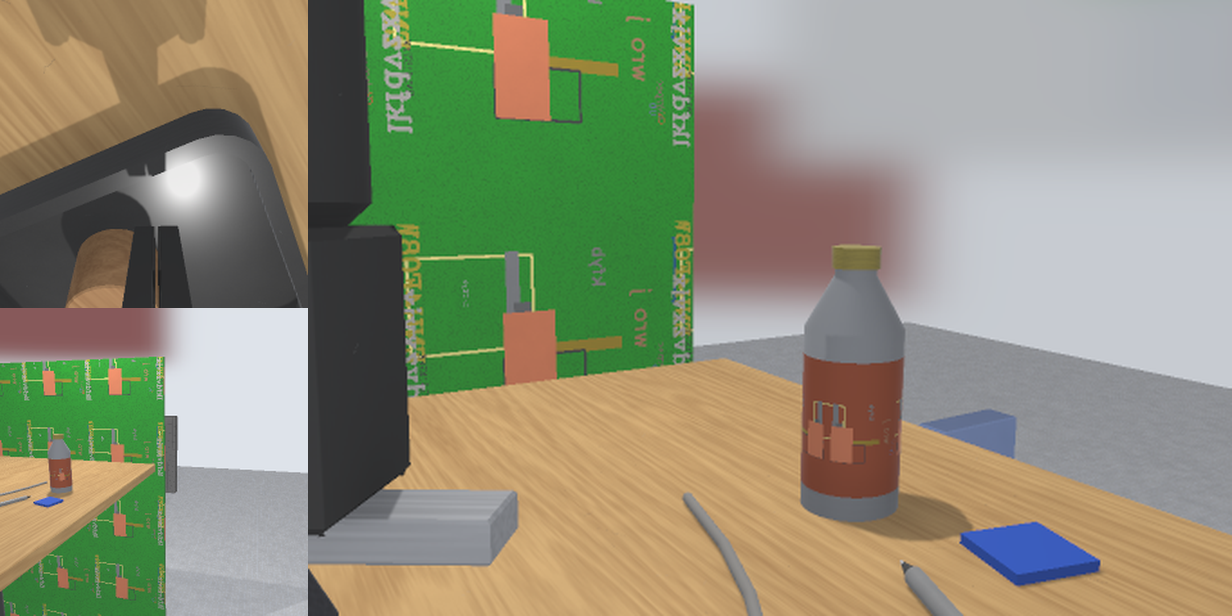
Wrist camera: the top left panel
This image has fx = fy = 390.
(1) How far away does the tray @ (187, 196) sit from the point where this was shot? Answer in a sentence.
Solution: It's roughly 16.8 cm from the lens.
(2) Find the distance between the cylinder @ (102, 284) and the camera. Tell me briefly.
Solution: 14.4 cm or so.
(3) Work out how far the spot at pixel (266, 113) is from the camera's viewpoint. Answer in a sentence.
Solution: I'd say 15.4 cm.
(4) The spot at pixel (257, 150) or the spot at pixel (287, 136), which one's closer? Answer in a sentence.
Solution: It looks like the spot at pixel (257, 150) is nearer.
(5) What's the spatial distance between the cylinder @ (102, 284) and the spot at pixel (266, 113)? Tell me briefly.
Solution: approx 9.1 cm
(6) Could you work out the distance between the tray @ (187, 196) and the spot at pixel (287, 136)? Answer in a sentence.
Solution: I'd say 4.8 cm.
(7) What's the distance from my viewpoint to the spot at pixel (239, 83)? Tell me briefly.
Solution: 14.9 cm from the camera.
(8) what is distance of the spot at pixel (98, 28) to the camera
Tell me briefly.
Solution: Roughly 14.0 cm from the viewpoint.
